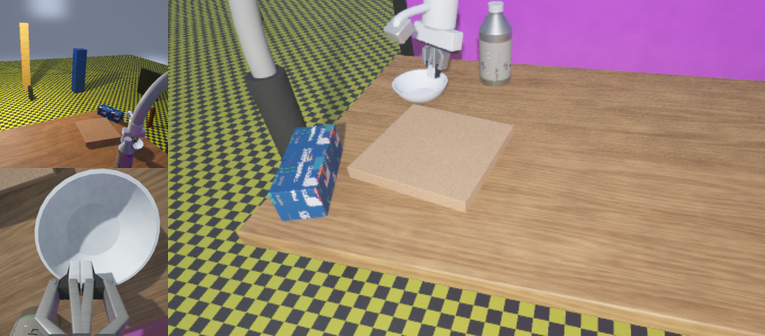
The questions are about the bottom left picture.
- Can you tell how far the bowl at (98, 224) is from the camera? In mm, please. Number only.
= 149
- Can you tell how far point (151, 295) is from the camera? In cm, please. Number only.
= 20.4
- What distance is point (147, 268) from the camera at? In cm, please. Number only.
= 18.3
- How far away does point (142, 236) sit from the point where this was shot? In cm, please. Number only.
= 13.8
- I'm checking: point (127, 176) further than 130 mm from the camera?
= No
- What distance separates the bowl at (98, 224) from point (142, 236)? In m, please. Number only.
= 0.047
